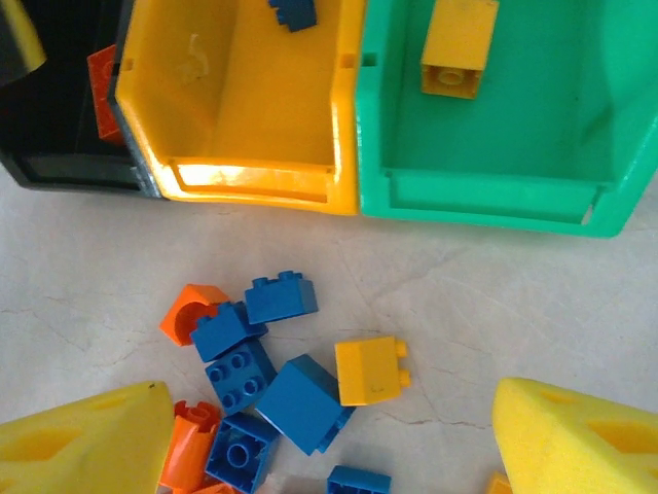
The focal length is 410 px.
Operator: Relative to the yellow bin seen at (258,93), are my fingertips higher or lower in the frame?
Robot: lower
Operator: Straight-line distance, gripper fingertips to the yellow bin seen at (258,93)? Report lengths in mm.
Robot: 227 millimetres
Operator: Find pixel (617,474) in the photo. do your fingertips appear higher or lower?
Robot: higher
